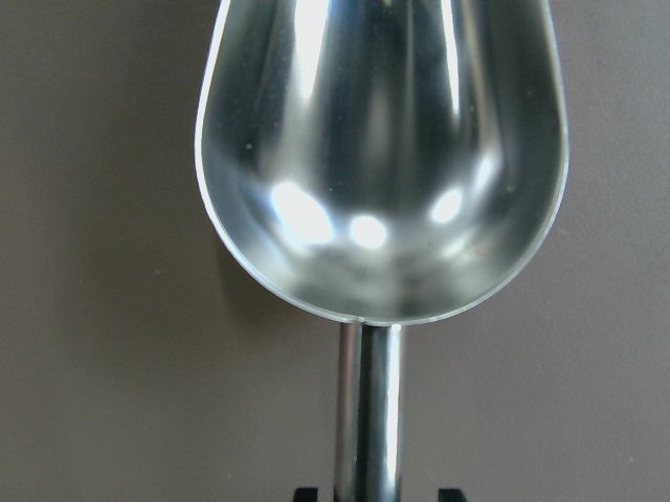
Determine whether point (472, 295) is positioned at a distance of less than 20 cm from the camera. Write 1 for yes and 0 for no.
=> 1
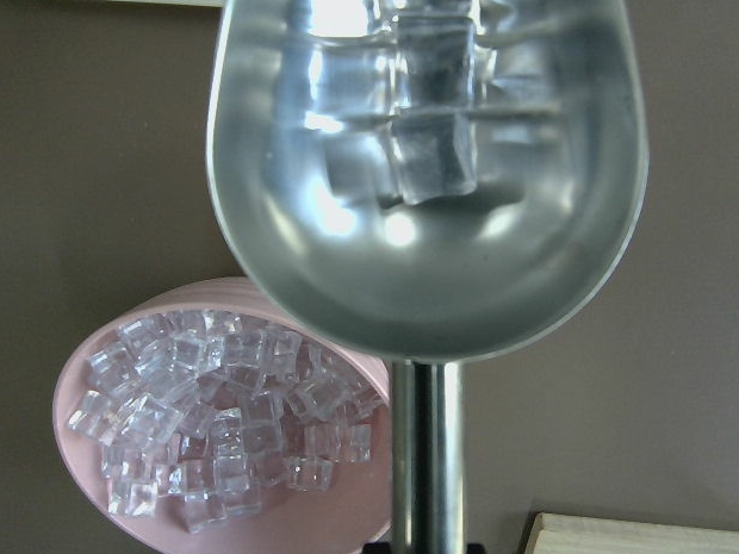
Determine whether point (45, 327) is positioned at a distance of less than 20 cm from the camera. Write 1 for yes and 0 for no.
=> 0
